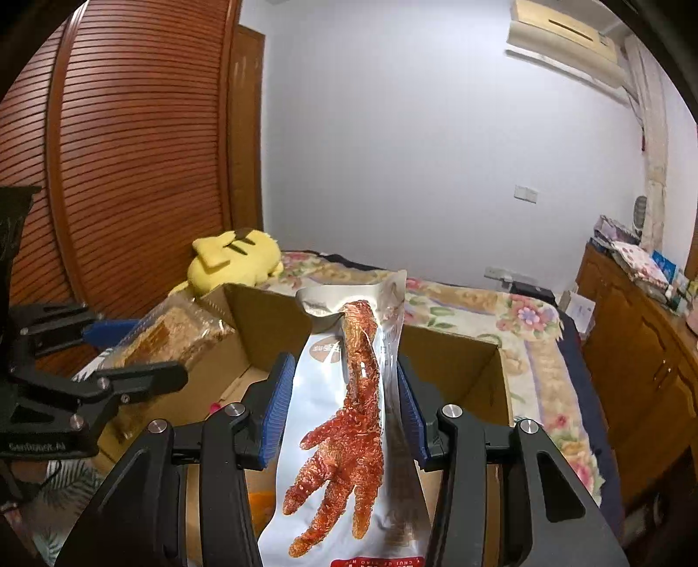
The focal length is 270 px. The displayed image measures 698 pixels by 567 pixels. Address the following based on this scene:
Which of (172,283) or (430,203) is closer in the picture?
(172,283)

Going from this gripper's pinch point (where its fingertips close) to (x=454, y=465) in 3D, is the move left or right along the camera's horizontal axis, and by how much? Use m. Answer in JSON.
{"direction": "right", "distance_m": 0.028}

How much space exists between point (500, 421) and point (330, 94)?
77.58 inches

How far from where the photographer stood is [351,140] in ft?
5.31

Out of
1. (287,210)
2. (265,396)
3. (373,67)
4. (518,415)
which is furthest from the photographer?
(287,210)

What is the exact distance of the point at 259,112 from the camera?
1.65 metres

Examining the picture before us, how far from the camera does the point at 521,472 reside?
0.05 metres

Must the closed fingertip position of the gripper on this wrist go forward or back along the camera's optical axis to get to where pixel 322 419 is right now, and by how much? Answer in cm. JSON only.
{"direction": "back", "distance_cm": 2.6}

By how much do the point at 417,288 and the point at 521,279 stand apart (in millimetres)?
1131

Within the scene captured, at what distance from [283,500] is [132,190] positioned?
886 mm

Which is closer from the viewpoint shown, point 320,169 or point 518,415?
point 518,415

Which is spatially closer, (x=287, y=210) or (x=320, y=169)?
(x=320, y=169)

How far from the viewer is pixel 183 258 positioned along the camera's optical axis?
86.8 centimetres

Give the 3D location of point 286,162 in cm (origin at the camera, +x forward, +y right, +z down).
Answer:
(184.9, -41.8, -96.7)

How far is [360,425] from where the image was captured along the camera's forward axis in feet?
0.31

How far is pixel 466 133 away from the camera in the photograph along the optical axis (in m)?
1.34

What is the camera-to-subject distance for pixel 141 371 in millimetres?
101

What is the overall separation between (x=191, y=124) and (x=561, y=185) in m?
2.04

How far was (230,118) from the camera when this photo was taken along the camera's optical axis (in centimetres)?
86.4

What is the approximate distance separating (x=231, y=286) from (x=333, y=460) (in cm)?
24.8

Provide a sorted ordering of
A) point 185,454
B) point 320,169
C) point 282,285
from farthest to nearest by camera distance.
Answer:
point 320,169 → point 282,285 → point 185,454

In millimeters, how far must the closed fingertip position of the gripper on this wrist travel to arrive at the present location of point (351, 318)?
23

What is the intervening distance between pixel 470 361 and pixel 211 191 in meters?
1.05

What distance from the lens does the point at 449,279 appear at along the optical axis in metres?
1.86

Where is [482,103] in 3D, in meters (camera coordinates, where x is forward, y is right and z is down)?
(1.202, 0.870, -1.158)

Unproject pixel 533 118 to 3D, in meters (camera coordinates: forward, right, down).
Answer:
(1.108, 1.206, -1.075)

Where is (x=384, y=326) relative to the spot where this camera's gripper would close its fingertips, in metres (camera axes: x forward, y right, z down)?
(0.000, 0.020, -0.019)
